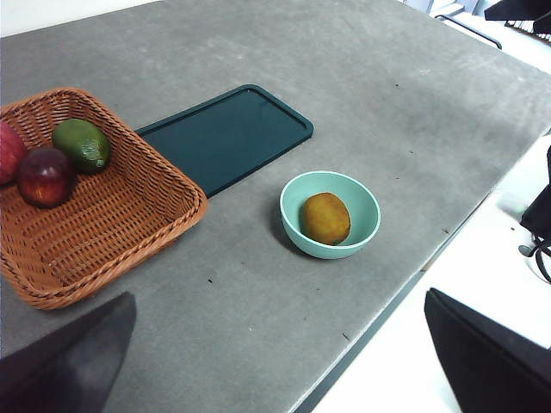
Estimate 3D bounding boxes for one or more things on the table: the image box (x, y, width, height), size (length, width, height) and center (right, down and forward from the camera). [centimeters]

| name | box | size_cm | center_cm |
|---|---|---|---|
| mint green bowl | [280, 170, 101, 89] | [11.9, 11.8, 4.6] | [6.5, 1.7, 48.8] |

